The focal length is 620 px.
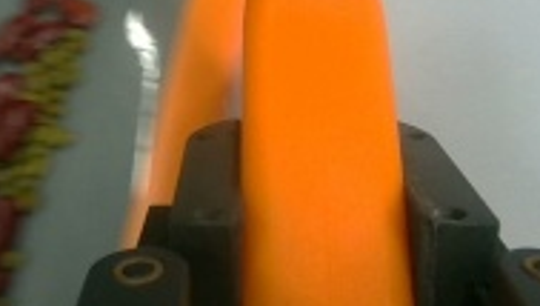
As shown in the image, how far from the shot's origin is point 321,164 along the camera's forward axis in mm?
86

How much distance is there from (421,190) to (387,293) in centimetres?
1.4

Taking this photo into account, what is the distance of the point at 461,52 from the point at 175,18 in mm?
78

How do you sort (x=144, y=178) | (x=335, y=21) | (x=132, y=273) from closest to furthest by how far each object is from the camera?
(x=132, y=273)
(x=335, y=21)
(x=144, y=178)

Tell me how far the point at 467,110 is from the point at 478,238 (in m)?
0.092

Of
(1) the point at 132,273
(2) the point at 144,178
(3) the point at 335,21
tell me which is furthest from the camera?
(2) the point at 144,178

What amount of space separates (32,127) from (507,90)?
0.404ft

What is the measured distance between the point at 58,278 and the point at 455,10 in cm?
12.5

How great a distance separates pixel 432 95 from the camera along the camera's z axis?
0.534 feet

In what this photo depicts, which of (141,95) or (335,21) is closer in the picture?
(335,21)

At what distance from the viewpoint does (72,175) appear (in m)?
0.155

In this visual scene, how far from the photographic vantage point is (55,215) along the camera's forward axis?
15.2cm

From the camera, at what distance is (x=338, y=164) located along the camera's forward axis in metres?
0.086

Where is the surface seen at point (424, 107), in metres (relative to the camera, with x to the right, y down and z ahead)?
(0.040, -0.012, 0.162)

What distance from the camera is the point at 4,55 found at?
16.3 cm

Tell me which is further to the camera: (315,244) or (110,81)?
(110,81)

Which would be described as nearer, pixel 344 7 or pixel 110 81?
pixel 344 7

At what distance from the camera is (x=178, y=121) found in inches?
5.96

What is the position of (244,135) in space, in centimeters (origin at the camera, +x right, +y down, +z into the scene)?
(-0.4, -0.3, 9.1)

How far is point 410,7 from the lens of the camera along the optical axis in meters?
0.171

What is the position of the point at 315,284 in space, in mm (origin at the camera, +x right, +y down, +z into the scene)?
(6, 16, 79)

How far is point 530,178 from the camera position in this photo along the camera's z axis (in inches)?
6.15
